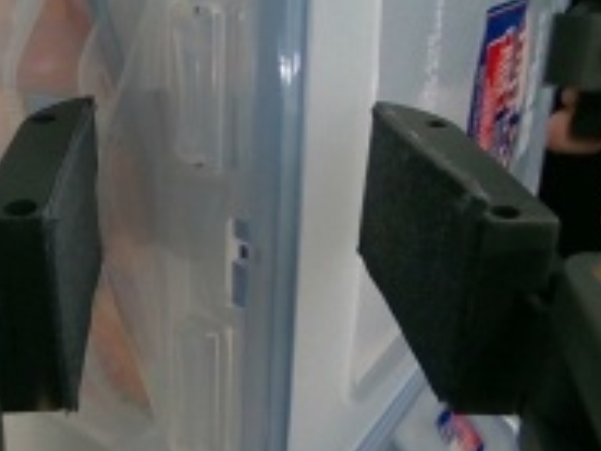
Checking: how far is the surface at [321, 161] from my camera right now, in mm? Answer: 140
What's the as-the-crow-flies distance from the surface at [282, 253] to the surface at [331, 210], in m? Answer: 0.026
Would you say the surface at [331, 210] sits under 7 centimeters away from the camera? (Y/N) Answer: N.
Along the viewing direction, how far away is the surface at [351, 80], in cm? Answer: 14.8
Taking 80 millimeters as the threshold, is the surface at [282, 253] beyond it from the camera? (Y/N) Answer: Y.
